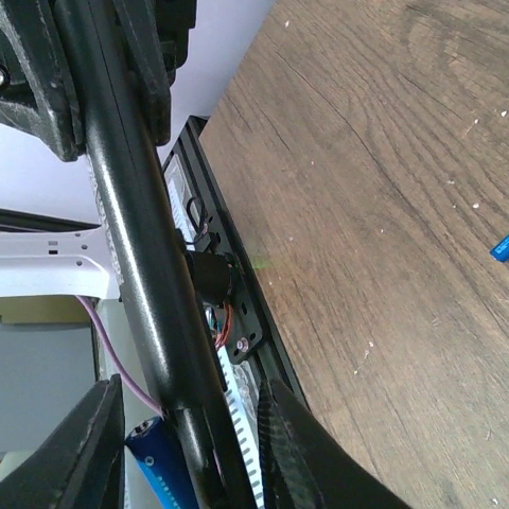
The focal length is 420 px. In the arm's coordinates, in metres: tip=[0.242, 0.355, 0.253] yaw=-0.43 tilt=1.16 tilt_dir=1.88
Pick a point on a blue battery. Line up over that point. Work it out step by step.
Blue battery: at (155, 448)
Where the gripper would land: (208, 403)
Offset right in the image ≈ -0.003 m
Offset up in the image ≈ -0.009 m
Image right, in the arm's axes = (cos(yaw), sin(yaw)) = (cos(-0.43), sin(-0.43)) = (0.909, -0.417)
Image up, in the arm's axes = (-sin(yaw), cos(yaw)) = (0.417, 0.909)
Move = offset right * image right + offset up * image up = -0.003 * (0.909, -0.417) + (-0.009) * (0.417, 0.909) = (-0.006, -0.007) m
Target = tip + move = (0.242, 0.355) + (-0.006, -0.007) = (0.236, 0.348) m
Distance to move = sqrt((-0.006)^2 + (-0.007)^2) = 0.009 m
Lined up before moving (within 0.02 m)? 0.009 < 0.02, so yes
